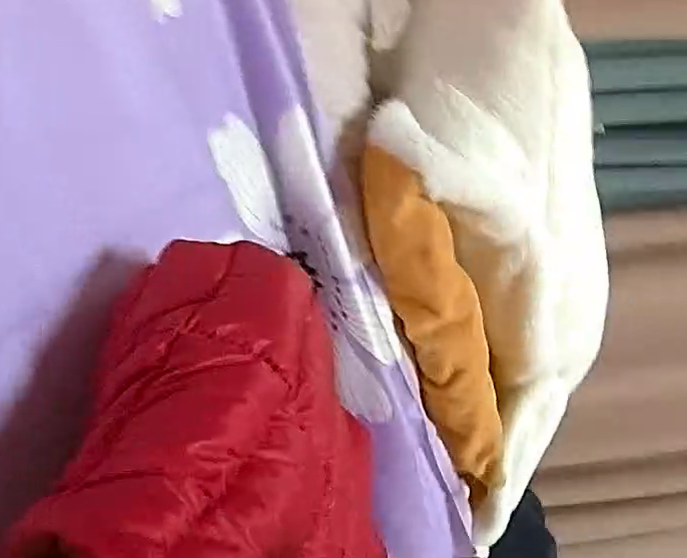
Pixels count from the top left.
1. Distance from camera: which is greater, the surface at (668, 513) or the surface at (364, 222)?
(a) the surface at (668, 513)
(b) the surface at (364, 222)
a
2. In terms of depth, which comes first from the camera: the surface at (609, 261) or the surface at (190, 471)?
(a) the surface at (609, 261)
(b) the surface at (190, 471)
b
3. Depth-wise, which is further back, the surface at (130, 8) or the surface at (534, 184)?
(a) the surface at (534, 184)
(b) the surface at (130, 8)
a
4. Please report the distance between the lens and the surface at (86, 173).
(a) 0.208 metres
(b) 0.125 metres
a
